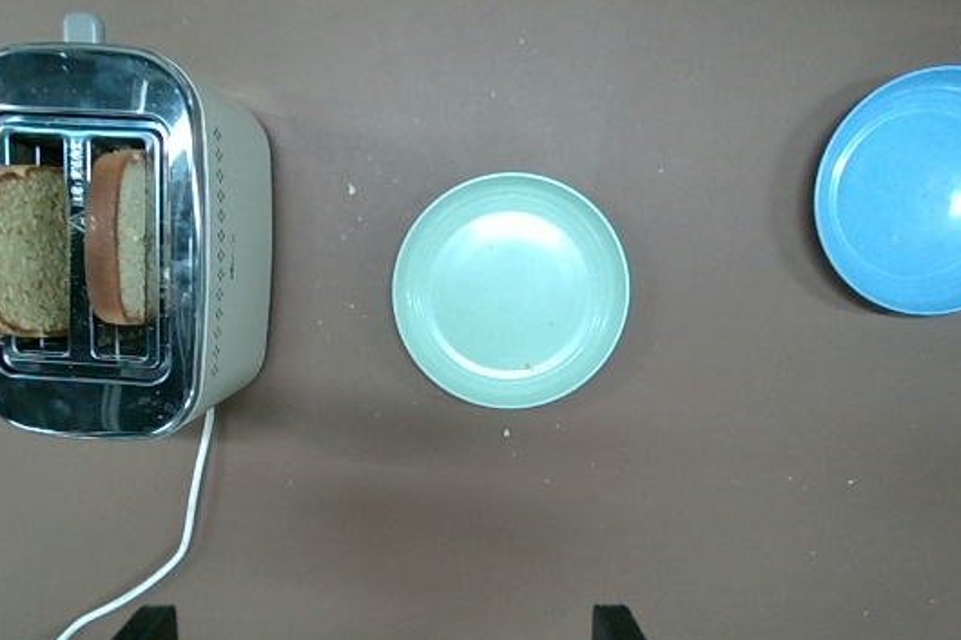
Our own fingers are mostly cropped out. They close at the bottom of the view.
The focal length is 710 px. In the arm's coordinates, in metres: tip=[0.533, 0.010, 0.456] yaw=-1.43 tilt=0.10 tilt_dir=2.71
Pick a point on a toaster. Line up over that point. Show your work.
Toaster: pixel (66, 102)
Where the gripper would land: (448, 334)
Error right in the picture ≈ -0.224 m
Error up in the picture ≈ 0.171 m
Picture right, in the arm's axes = (cos(yaw), sin(yaw)) = (cos(-1.43), sin(-1.43)) = (0.140, -0.990)
Picture up, in the arm's axes = (-sin(yaw), cos(yaw)) = (0.990, 0.140)
Move = error right · picture right + error up · picture up = -0.224 · (0.140, -0.990) + 0.171 · (0.990, 0.140) = (0.138, 0.246) m
New position = tip + move = (0.533, 0.010) + (0.138, 0.246) = (0.671, 0.256) m
Length of the move = √(0.138² + 0.246²) = 0.282 m
Lined up to begin with (within 0.02 m)? 0.282 ≥ 0.02, so no
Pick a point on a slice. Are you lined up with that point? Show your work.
Slice: pixel (9, 223)
Where the gripper would land: (448, 334)
Error right in the picture ≈ -0.253 m
Error up in the picture ≈ 0.098 m
Picture right, in the arm's axes = (cos(yaw), sin(yaw)) = (cos(-1.43), sin(-1.43)) = (0.140, -0.990)
Picture up, in the arm's axes = (-sin(yaw), cos(yaw)) = (0.990, 0.140)
Move = error right · picture right + error up · picture up = -0.253 · (0.140, -0.990) + 0.098 · (0.990, 0.140) = (0.062, 0.264) m
New position = tip + move = (0.533, 0.010) + (0.062, 0.264) = (0.595, 0.274) m
Length of the move = √(0.062² + 0.264²) = 0.271 m
Lined up (within 0.02 m)? 0.271 ≥ 0.02, so no
